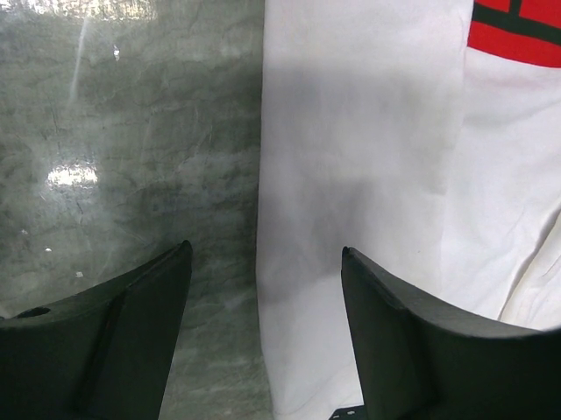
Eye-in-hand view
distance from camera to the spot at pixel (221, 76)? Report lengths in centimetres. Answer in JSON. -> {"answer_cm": 13.0}
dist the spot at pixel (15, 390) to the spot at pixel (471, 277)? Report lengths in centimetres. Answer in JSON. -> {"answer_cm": 22.6}
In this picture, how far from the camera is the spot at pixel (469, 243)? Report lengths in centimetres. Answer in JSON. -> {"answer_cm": 20.0}
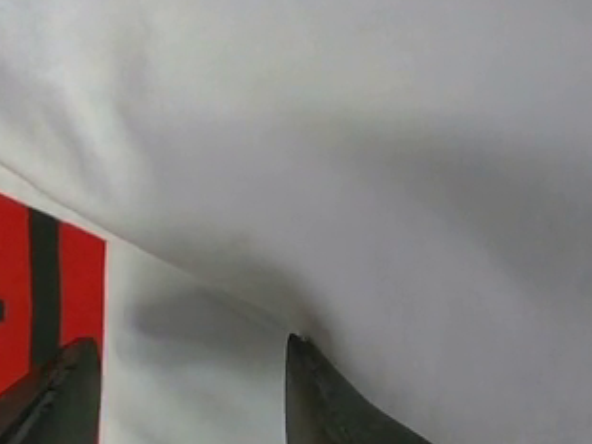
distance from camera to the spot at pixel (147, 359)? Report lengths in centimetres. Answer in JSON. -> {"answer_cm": 16.1}
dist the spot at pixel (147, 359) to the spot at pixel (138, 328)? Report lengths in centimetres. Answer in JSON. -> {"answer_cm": 0.8}
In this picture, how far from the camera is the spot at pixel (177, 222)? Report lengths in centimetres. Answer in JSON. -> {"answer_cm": 15.2}
